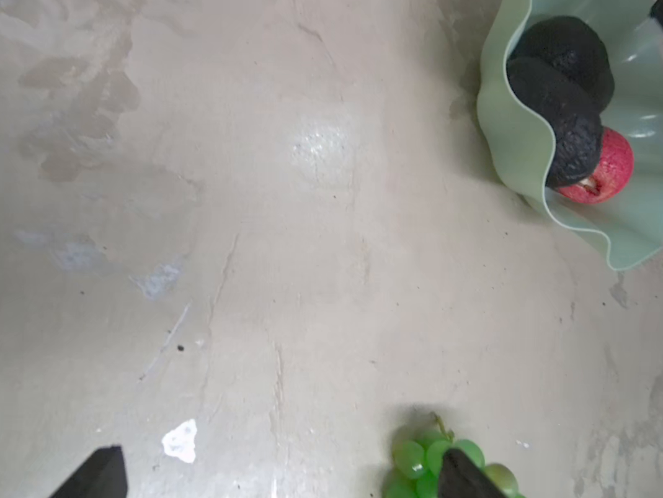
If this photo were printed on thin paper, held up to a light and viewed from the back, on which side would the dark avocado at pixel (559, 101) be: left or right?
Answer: Left.
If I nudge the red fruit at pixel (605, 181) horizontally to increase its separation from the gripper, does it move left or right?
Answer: Right.
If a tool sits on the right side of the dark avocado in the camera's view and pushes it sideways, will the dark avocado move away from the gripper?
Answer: No.
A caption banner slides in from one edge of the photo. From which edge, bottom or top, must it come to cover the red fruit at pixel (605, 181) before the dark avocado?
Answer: Bottom.
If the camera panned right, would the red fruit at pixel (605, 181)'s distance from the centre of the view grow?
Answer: No.
